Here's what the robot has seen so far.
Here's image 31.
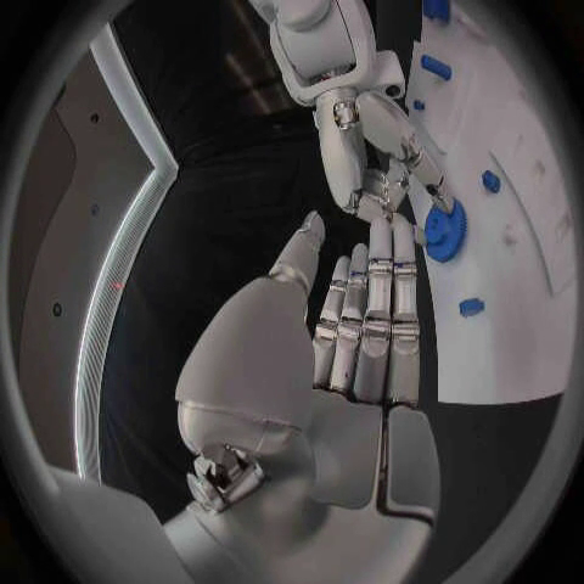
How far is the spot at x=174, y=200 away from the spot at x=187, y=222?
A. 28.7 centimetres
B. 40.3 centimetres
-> B
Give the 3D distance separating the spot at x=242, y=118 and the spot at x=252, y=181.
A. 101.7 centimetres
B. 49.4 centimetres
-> B
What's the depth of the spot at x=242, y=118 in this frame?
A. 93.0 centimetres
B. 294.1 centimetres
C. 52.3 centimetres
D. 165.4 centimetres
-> A
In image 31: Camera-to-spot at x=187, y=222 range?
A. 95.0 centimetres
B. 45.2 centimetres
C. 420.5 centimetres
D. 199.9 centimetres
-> A
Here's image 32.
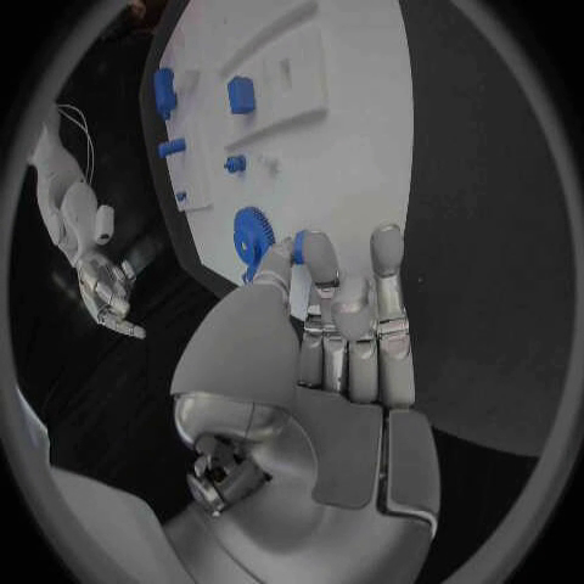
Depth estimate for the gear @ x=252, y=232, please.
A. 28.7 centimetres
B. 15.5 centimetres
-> B
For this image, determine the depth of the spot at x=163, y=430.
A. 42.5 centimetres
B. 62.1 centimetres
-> A
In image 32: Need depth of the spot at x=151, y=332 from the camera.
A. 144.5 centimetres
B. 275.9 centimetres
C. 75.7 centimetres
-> C
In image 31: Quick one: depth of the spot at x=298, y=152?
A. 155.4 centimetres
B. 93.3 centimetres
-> B
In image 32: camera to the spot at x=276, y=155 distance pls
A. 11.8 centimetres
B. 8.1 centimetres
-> A
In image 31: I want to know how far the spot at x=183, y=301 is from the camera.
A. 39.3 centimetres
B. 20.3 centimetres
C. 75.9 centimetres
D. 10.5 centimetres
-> C
